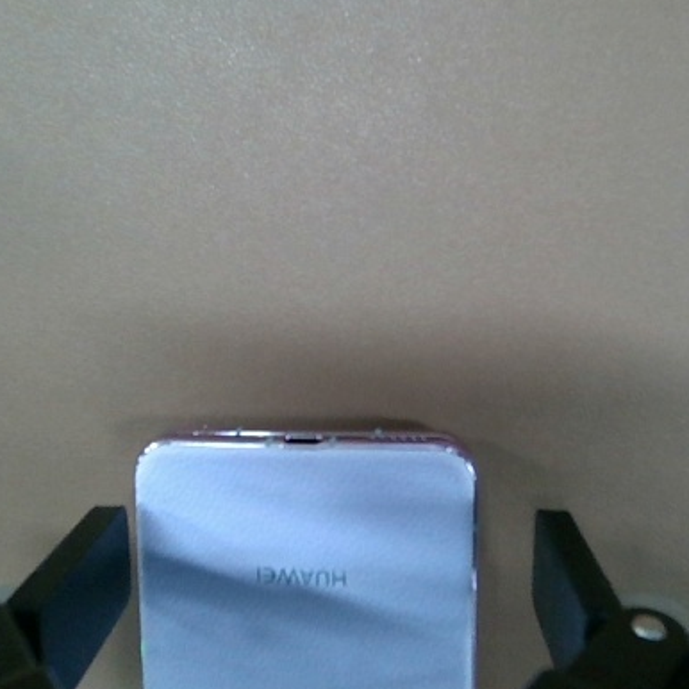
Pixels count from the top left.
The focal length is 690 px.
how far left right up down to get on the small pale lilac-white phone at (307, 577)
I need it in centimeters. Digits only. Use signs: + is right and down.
-0.5, 0.0

